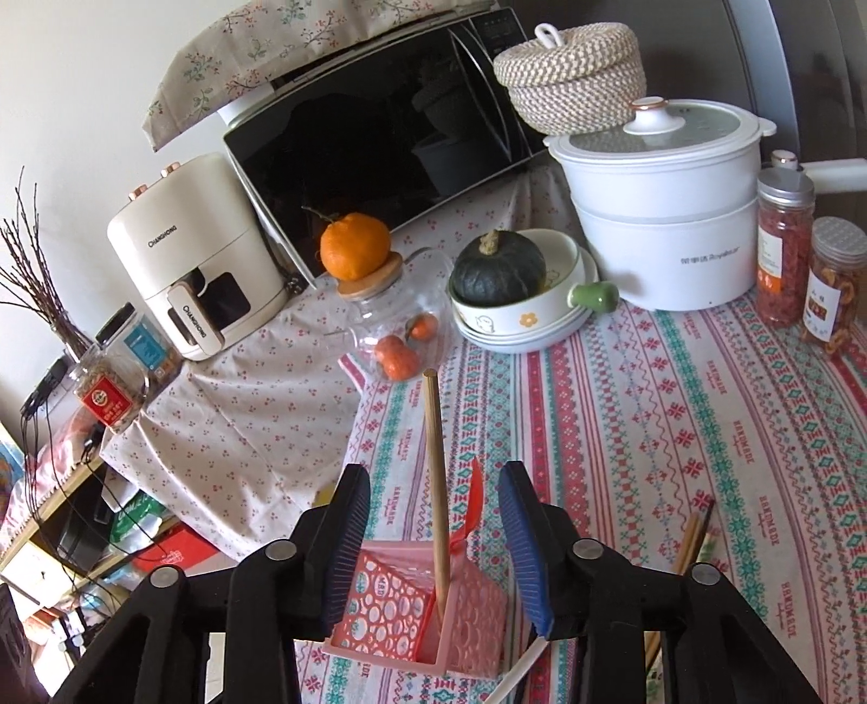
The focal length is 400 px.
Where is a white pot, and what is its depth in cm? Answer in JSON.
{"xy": [697, 265], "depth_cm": 31.2}
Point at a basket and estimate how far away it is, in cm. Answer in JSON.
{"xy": [570, 82], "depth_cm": 30.7}
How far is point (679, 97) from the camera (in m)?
0.447
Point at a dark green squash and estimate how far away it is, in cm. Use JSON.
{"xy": [501, 267], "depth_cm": 39.5}
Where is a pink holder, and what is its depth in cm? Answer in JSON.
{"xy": [389, 626], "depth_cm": 23.0}
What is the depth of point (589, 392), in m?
0.361
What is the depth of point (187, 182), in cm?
46.2
